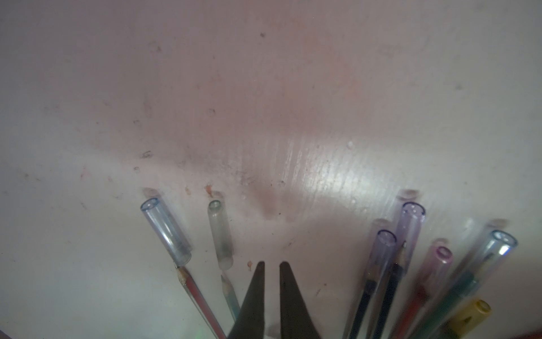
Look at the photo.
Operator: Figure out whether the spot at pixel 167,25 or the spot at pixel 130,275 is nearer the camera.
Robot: In this photo, of the spot at pixel 130,275 and the spot at pixel 167,25, the one closer to the camera is the spot at pixel 167,25.
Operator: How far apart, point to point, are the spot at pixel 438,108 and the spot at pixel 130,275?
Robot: The distance separating the spot at pixel 438,108 and the spot at pixel 130,275 is roughly 222 millimetres.
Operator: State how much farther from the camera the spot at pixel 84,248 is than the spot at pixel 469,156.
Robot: Taking the spot at pixel 469,156 as the reference, the spot at pixel 84,248 is farther away by 56 millimetres.
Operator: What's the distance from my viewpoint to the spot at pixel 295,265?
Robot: From the lens, the spot at pixel 295,265 is about 130 millimetres away.
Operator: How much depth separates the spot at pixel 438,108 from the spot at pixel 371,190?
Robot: Subtracting the depth of the spot at pixel 438,108 from that of the spot at pixel 371,190 gives 21 millimetres.
